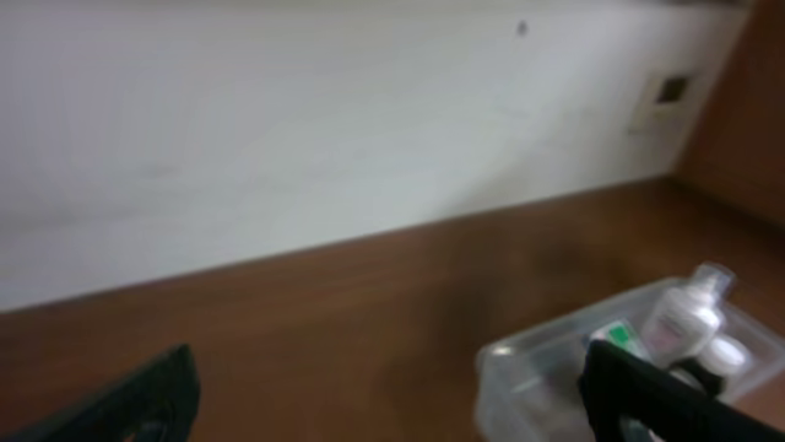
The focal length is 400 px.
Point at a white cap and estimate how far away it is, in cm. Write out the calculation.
Position in the image: (724, 356)
Edges: (713, 372), (734, 341)
Span in the image = √((734 - 713)² + (372 - 341)²) = 37 px
Real span ≈ 3.8 cm
Distance from the camera = focal length × real span / span in the image = 400 × 3.8 / 37 = 41.1 cm
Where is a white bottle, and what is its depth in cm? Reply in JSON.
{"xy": [685, 321], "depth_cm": 45.9}
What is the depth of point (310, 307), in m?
0.55
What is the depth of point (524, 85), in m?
0.66
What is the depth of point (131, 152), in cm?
47.3
